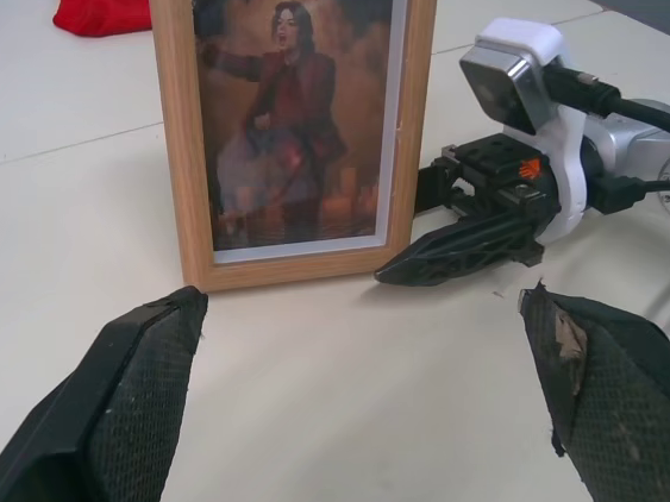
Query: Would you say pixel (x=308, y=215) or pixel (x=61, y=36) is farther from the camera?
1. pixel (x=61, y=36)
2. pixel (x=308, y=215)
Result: 1
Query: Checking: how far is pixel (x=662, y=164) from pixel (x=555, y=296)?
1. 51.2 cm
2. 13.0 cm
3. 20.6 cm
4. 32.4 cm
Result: 3
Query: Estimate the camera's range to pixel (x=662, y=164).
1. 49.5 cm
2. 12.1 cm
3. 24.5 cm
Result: 3
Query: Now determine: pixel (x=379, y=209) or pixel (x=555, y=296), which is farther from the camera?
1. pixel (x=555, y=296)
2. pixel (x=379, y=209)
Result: 2
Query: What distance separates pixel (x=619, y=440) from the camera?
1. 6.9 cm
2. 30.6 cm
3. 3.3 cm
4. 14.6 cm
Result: 1
